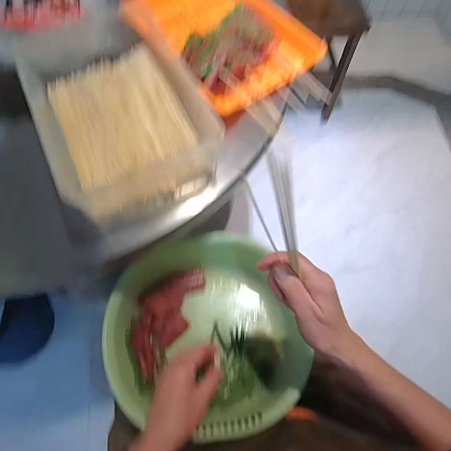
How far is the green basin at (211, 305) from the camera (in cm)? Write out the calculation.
Edge pixels: (207, 233), (207, 443)
Real size: about 31.7 cm
Size in pixels = 443 - 233 = 210 px
Focal length: about 330 px
Distance = focal length * real size / size in pixels = 330 * 31.7 / 210 = 49.8 cm
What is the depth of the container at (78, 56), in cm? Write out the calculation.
Edge pixels: (79, 23), (153, 197)
Real size: about 26.3 cm
Size in pixels = sqrt((153 - 79)^2 + (197 - 23)^2) = 189 px
Distance = focal length * real size / size in pixels = 330 * 26.3 / 189 = 45.9 cm
